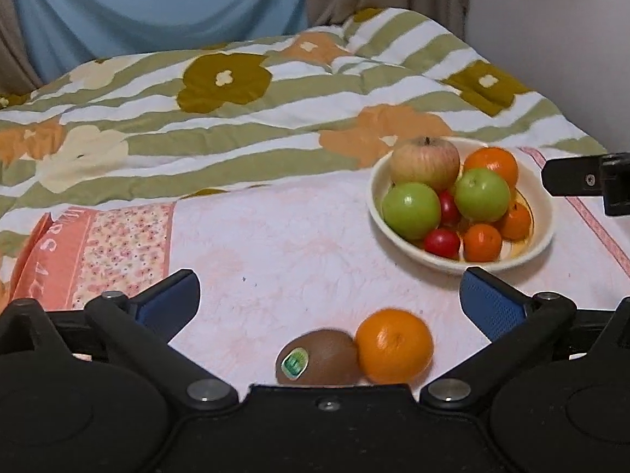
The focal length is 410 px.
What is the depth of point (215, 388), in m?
0.062
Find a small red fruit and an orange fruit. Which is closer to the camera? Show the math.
Small red fruit: pixel (443, 243), depth ~ 34.9 cm
Orange fruit: pixel (395, 344), depth ~ 26.3 cm
Comparison: 26.3 < 34.9
Closer to the camera: orange fruit
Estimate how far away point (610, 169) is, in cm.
12.9
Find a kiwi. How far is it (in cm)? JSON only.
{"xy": [322, 356], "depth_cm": 25.8}
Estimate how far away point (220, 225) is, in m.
0.421
